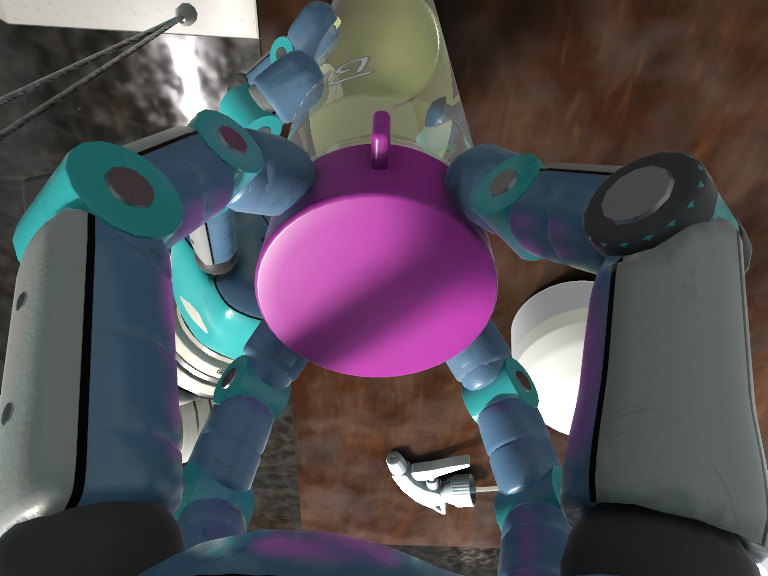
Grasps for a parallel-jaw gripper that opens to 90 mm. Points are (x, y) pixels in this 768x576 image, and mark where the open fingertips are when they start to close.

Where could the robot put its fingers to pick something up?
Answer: [[390, 475], [476, 471]]

